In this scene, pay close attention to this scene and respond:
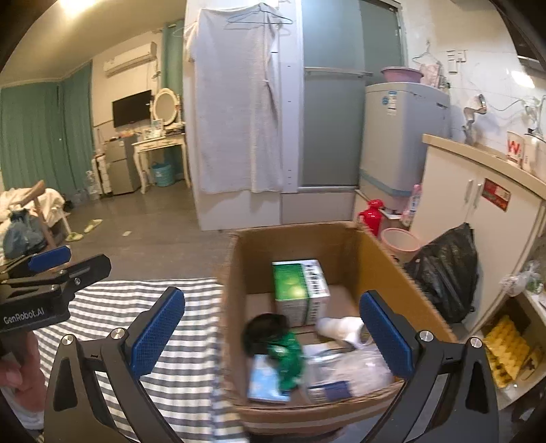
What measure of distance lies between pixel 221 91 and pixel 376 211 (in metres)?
1.16

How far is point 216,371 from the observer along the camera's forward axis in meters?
0.22

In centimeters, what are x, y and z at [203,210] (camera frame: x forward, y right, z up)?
(146.0, -49.5, 13.5)

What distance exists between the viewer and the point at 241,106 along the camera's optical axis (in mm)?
1116

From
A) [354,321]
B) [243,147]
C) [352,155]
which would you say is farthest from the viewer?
[352,155]

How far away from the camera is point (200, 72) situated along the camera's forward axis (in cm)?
95.1

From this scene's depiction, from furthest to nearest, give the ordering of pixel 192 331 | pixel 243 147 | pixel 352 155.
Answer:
pixel 352 155
pixel 243 147
pixel 192 331

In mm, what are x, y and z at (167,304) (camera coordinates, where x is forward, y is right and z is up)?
(89, -51, -37)

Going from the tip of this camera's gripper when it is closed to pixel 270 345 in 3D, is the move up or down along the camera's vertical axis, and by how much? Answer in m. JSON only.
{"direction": "down", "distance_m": 0.123}

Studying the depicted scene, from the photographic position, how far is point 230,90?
1.05 m

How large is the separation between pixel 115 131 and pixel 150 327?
3623 mm

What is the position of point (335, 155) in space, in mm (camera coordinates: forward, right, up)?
(1410, 452, 528)

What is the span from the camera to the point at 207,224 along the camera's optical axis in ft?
5.01

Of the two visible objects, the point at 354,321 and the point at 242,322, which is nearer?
the point at 354,321

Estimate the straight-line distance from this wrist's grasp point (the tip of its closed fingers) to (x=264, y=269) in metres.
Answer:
0.25

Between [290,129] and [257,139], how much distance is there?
24.6 centimetres

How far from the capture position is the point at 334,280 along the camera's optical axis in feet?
1.33

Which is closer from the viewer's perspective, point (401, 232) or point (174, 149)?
point (401, 232)

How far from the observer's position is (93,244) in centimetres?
138.7

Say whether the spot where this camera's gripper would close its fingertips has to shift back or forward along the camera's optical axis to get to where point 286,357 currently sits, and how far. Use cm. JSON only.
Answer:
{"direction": "forward", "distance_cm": 10.5}

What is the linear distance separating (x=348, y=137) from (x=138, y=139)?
272.2cm

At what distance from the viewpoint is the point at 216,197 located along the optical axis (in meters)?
1.42

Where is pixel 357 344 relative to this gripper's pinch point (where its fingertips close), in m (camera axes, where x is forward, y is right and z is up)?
(0.097, 0.108, -0.113)

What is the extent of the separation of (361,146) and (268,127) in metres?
0.70

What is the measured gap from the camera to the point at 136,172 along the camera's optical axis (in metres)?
2.53

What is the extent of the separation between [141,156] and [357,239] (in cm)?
295.1

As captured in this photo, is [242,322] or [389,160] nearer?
[242,322]
